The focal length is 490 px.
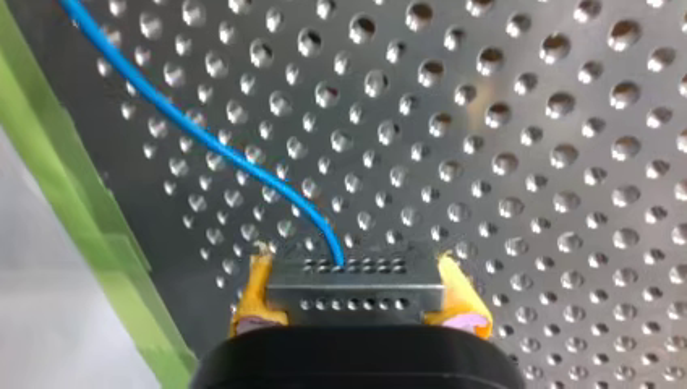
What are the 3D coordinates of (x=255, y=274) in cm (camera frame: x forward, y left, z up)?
(12.5, 2.3, -1.7)

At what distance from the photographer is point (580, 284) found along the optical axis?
20.9 centimetres

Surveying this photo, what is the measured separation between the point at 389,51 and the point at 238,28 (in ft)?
0.18

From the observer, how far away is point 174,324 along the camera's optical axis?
294mm

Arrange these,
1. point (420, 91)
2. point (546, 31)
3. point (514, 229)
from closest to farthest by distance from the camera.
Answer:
1. point (546, 31)
2. point (420, 91)
3. point (514, 229)

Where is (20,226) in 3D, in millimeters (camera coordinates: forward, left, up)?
(281, 187, -10)

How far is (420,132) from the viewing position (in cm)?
18.6

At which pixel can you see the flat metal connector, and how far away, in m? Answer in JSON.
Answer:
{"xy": [357, 294], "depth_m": 0.113}

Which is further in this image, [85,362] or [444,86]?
[85,362]

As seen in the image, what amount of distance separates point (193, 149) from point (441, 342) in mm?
166

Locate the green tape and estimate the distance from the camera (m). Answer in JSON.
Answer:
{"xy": [73, 201], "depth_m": 0.253}

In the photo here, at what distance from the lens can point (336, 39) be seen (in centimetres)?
17.4

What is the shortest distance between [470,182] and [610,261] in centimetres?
6.6

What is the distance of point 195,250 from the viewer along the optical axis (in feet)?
0.83

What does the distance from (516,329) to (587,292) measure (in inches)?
1.49

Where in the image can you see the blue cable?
[195, 128]

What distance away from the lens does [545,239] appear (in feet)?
0.66

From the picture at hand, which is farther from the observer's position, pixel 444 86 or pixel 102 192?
pixel 102 192

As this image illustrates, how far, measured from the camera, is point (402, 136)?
0.620 ft

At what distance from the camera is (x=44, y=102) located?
0.22 meters
